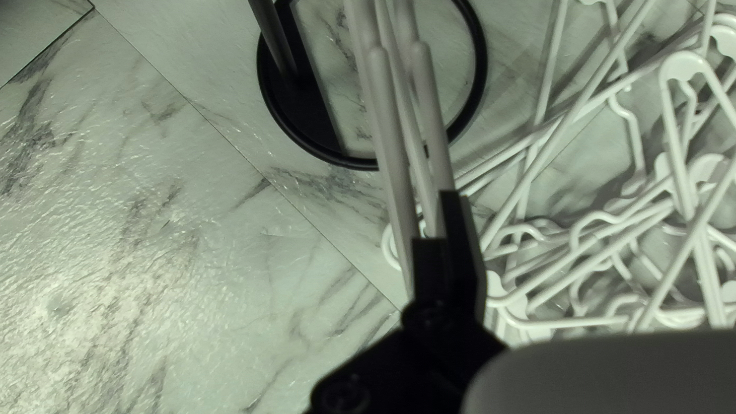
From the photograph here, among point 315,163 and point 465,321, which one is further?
point 315,163

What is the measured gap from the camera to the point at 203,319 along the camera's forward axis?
364 mm

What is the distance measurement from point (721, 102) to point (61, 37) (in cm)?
45.0

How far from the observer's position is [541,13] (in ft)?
1.308

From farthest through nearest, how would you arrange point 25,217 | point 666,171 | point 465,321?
point 25,217 → point 666,171 → point 465,321

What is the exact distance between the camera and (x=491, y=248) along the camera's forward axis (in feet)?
1.163

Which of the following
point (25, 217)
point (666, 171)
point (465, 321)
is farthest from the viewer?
point (25, 217)

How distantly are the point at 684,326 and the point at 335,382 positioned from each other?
1.072 feet

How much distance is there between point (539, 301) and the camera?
1.120 ft

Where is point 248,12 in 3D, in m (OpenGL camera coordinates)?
(-0.085, 0.139, -0.405)

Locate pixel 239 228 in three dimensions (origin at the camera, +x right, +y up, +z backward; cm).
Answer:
(-8.6, -1.5, -37.5)

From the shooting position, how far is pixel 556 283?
0.344m

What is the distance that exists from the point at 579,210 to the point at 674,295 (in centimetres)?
8.2

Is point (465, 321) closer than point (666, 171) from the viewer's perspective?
Yes

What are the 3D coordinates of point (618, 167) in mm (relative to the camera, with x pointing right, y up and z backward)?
(173, 27, -374)

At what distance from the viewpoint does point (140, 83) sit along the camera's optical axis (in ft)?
1.300

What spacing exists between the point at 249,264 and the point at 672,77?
323 mm

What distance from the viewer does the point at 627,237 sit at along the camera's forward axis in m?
0.349

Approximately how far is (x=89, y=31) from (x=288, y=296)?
236 mm

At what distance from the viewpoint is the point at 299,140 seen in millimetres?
379

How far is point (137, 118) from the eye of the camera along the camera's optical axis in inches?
15.41

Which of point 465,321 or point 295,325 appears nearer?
point 465,321

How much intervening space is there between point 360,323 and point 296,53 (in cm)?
19.1
